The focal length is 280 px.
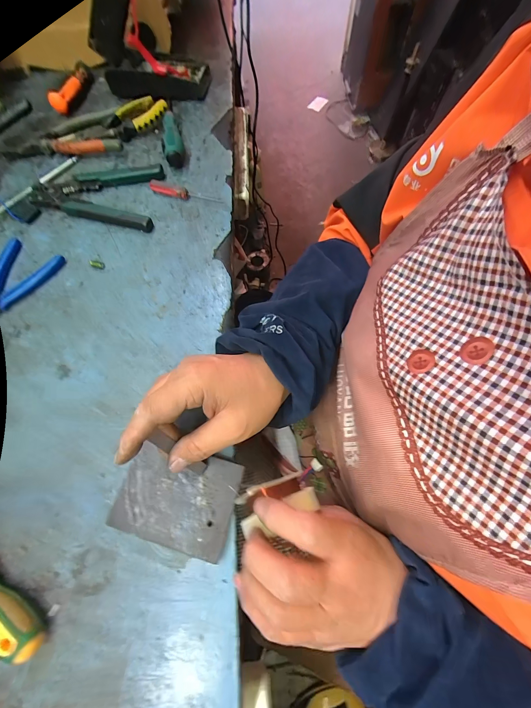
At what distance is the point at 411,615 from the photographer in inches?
7.47

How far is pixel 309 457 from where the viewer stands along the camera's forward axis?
0.337 m

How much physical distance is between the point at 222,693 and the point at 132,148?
0.657 m

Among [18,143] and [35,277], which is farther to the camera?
[18,143]

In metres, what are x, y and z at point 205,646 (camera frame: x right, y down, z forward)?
(-0.048, 0.237, 0.227)

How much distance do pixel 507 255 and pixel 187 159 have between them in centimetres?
44.4

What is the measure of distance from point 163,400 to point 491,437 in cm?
19.8

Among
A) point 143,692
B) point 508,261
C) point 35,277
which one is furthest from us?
point 35,277

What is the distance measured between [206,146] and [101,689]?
0.626 meters

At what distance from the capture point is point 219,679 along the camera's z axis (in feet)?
0.720

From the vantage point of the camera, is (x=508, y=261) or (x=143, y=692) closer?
(x=508, y=261)

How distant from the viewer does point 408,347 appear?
0.191m

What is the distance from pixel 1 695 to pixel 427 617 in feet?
1.090

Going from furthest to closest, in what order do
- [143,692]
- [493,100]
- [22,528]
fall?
[22,528] > [143,692] > [493,100]

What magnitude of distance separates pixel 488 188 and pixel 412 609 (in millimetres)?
277

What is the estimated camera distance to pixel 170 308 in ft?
1.106

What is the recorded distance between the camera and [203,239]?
0.374 metres

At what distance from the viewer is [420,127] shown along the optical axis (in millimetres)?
1467

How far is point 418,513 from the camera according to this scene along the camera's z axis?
18.4cm

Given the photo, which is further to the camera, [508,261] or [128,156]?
[128,156]

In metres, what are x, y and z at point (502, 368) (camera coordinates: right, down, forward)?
(0.126, 0.008, 0.149)

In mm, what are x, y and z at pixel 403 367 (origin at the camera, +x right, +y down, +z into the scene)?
(93, 9, 189)

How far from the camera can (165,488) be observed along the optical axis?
256 millimetres
